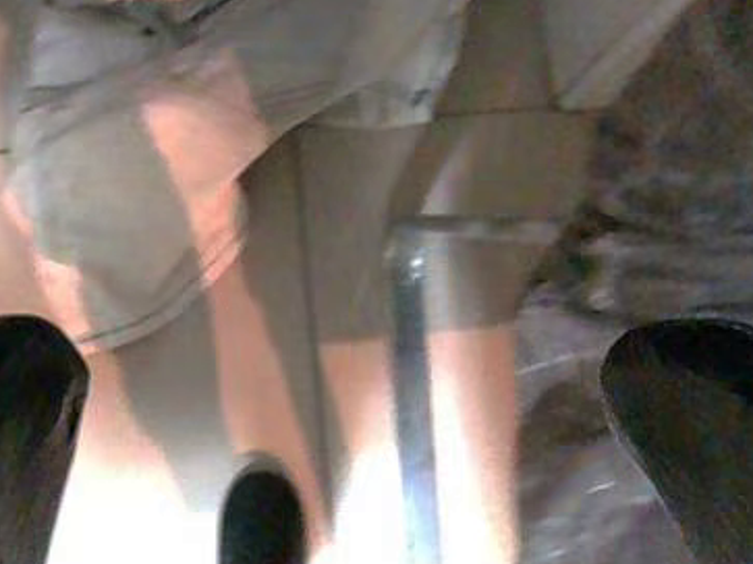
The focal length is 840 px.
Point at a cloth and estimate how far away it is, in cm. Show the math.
Location: (119, 148)
Endpoints: (14, 156), (459, 37)
Size in the image = sqrt((459 - 14)^2 + (156 - 37)^2) = 461 px
Real size: about 33.2 cm
Distance from the camera = focal length * real size / size in the image = 840 * 33.2 / 461 = 60.5 cm
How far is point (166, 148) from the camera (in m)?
0.551
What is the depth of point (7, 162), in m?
0.635
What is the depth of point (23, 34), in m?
0.646
